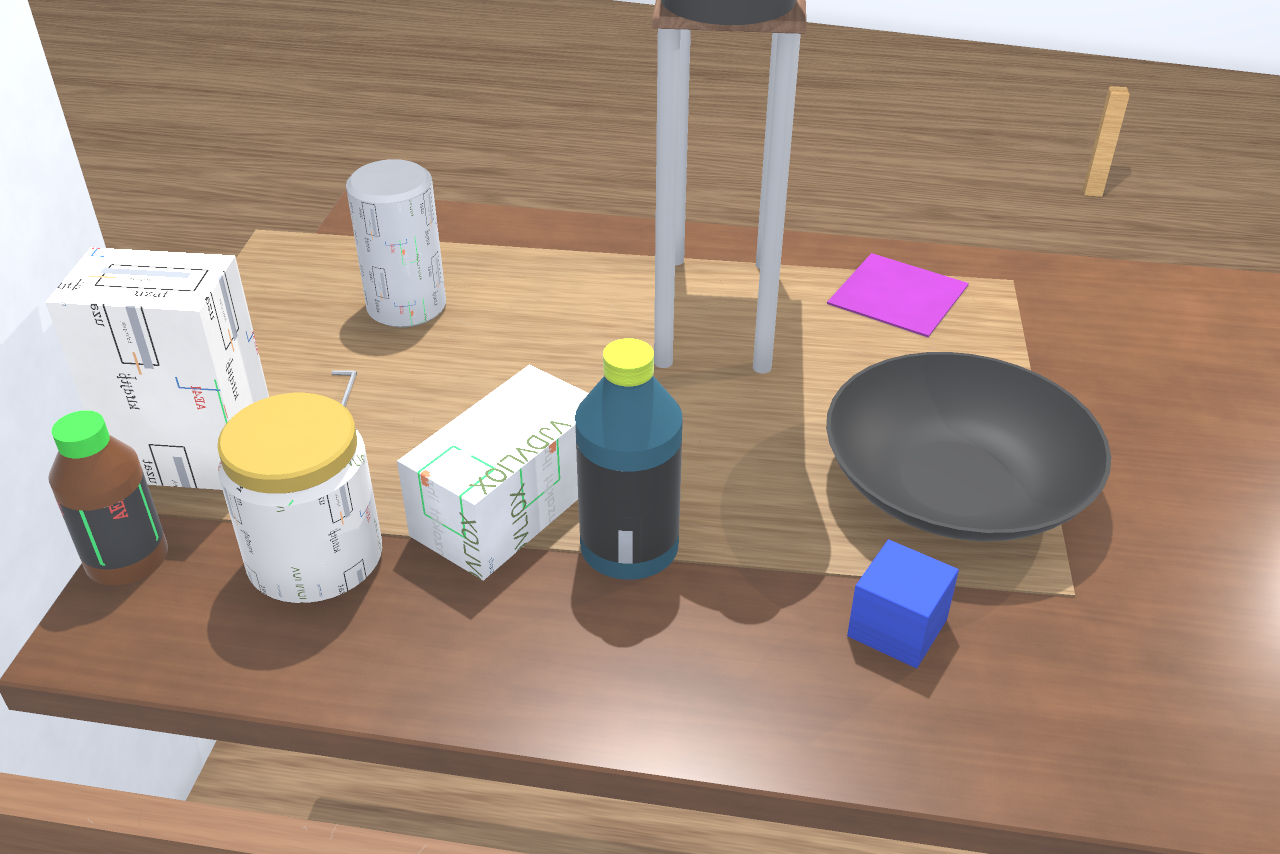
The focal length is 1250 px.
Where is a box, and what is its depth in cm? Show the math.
Location: (160, 354)
Opposite edges: (133, 250), (190, 487)
Size in the image = √((190 - 133)² + (487 - 250)²) = 244 px
Real size ≈ 16.7 cm
Depth = focal length × real size / size in the image = 1250 × 16.7 / 244 = 85.6 cm
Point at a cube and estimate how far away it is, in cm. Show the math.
Location: (902, 603)
Opposite edges: (878, 650), (923, 554)
Size in the image = √((923 - 878)² + (650 - 554)²) = 106 px
Real size ≈ 6.5 cm
Depth = focal length × real size / size in the image = 1250 × 6.5 / 106 = 76.7 cm
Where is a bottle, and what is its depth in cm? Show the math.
Location: (105, 501)
Opposite edges: (70, 413), (137, 580)
Size in the image = √((137 - 70)² + (580 - 413)²) = 180 px
Real size ≈ 11.9 cm
Depth = focal length × real size / size in the image = 1250 × 11.9 / 180 = 82.6 cm
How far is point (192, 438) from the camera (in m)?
0.844
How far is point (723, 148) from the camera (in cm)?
302.2
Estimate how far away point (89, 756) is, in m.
1.384
